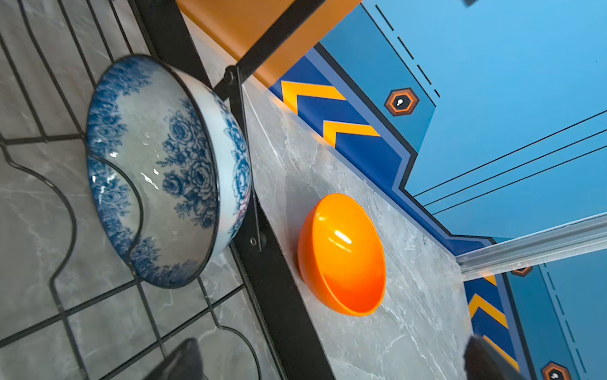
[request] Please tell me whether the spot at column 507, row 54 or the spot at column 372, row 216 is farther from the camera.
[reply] spot at column 372, row 216
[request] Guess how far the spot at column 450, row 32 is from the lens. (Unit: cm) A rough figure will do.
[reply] 33
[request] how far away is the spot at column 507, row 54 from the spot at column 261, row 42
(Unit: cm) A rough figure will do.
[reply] 32
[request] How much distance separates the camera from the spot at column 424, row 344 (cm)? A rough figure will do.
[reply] 44
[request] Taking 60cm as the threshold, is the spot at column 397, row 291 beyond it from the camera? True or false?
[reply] False.
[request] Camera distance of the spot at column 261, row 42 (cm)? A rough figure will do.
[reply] 18
